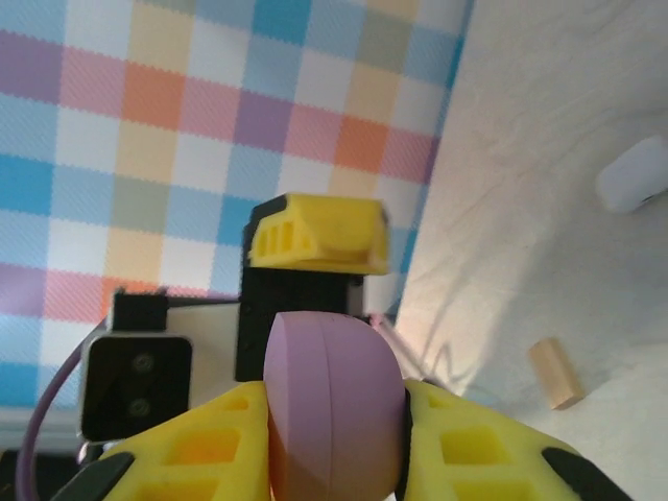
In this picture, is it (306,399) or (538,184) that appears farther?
(538,184)

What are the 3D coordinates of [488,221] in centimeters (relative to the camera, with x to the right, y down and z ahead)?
(20.5, -3.9, 52.6)

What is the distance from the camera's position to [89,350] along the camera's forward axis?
0.156 m

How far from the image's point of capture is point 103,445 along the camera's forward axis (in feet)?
0.537

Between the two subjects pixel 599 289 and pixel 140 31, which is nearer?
pixel 599 289

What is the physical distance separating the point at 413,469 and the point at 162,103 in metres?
0.698

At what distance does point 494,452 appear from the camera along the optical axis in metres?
0.068

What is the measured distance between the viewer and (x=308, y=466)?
70 millimetres

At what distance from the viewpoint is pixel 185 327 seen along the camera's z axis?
0.190 m

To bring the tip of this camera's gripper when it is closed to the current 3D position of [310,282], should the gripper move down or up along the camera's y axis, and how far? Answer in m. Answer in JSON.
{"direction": "up", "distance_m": 0.020}

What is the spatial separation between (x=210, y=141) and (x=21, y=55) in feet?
0.937

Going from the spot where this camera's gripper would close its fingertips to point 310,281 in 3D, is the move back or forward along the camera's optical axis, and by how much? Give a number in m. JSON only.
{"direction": "forward", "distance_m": 0.107}

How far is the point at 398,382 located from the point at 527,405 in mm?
404

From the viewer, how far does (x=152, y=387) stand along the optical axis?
0.166m

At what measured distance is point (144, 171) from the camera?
2.175 feet

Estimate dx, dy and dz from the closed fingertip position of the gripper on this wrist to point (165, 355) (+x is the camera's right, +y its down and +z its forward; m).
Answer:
(-0.070, 0.008, 0.077)

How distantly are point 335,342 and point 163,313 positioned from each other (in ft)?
0.412

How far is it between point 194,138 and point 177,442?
665 mm

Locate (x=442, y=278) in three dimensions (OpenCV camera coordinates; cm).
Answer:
(17.0, 3.9, 61.6)

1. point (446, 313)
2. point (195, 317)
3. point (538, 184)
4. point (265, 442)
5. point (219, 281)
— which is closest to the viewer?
point (265, 442)

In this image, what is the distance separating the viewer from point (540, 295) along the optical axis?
42.2cm

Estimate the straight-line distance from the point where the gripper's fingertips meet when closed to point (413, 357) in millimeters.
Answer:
594

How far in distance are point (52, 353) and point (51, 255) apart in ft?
0.572

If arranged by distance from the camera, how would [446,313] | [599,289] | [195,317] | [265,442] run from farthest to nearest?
[446,313]
[599,289]
[195,317]
[265,442]

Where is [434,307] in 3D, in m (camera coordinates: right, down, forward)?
(0.160, 0.084, 0.623)

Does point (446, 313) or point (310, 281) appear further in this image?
point (446, 313)

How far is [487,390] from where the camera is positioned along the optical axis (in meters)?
0.476
